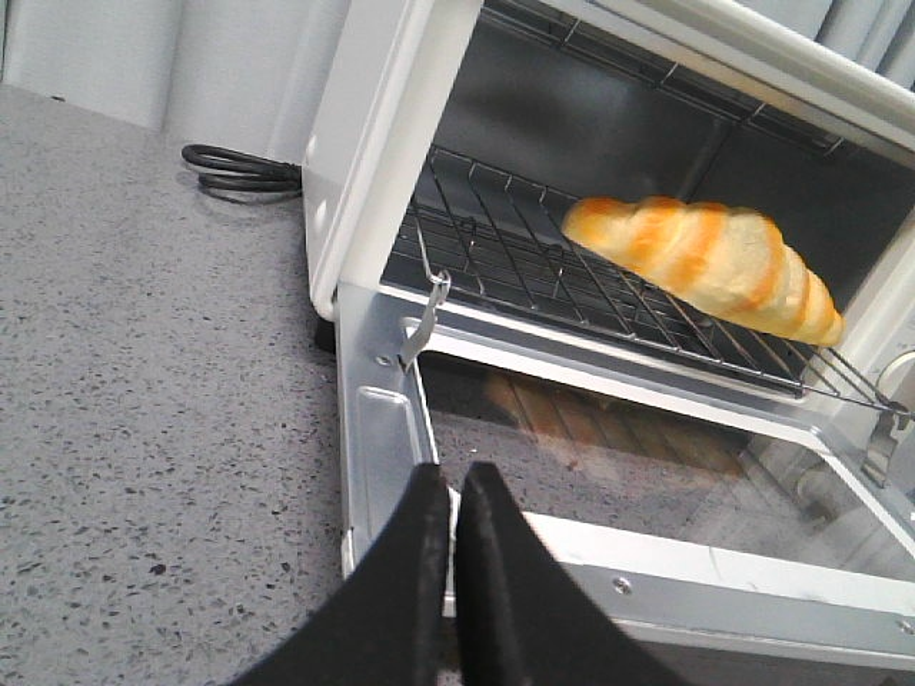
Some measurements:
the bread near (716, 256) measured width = 5.1 cm
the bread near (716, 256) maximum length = 13.7 cm
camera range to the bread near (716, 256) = 33.5 cm
